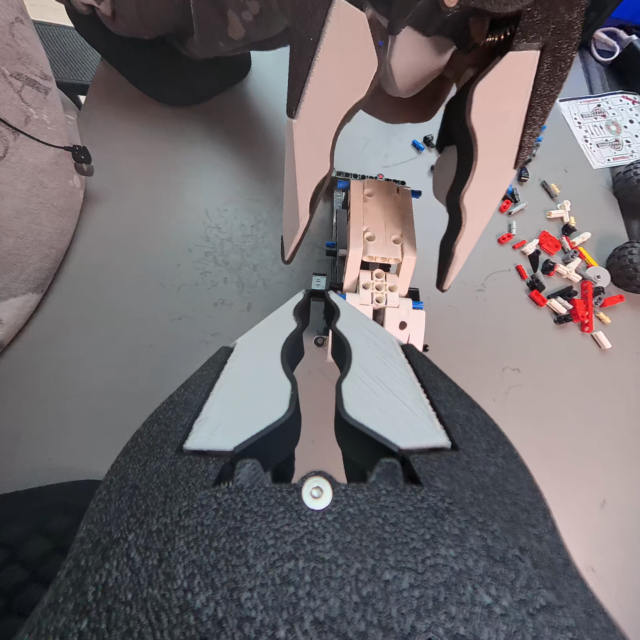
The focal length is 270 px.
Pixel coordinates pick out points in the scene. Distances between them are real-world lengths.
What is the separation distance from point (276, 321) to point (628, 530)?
33.8 centimetres

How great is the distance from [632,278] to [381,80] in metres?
0.313

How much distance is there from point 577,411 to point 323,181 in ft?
0.968

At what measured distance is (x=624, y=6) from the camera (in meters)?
0.382

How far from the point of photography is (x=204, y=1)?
0.203 meters

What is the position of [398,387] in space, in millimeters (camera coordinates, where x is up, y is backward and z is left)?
(-20, -79, -23)

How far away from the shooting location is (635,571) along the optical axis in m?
0.212

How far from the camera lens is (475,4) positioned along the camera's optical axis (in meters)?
0.096

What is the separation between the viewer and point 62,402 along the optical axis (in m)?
0.192

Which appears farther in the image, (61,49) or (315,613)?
(61,49)

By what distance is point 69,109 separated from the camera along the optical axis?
0.245 metres

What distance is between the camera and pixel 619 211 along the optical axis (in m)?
0.308

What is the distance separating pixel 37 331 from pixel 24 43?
0.640 feet

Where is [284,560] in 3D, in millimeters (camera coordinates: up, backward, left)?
(-39, -43, 6)

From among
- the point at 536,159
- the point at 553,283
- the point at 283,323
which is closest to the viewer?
the point at 283,323

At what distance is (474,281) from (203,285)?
0.251m

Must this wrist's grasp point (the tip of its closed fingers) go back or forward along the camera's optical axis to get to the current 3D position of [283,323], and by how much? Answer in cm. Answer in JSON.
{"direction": "back", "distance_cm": 4.5}

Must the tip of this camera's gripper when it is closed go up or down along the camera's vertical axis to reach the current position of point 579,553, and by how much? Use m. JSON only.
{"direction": "down", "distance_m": 0.197}

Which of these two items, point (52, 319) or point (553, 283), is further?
point (553, 283)

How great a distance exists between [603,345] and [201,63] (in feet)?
1.556

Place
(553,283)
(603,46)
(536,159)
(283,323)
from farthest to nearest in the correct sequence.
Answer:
(603,46) → (536,159) → (553,283) → (283,323)

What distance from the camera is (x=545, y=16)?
0.326 ft

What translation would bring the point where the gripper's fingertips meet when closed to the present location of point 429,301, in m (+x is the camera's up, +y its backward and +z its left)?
(0.003, -0.097, -0.102)

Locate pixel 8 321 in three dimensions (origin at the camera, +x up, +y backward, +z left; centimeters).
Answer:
(-0.1, -19.1, 22.1)

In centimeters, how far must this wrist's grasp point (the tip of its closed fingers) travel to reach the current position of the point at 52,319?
21.1

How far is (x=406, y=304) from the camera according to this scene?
0.159 m
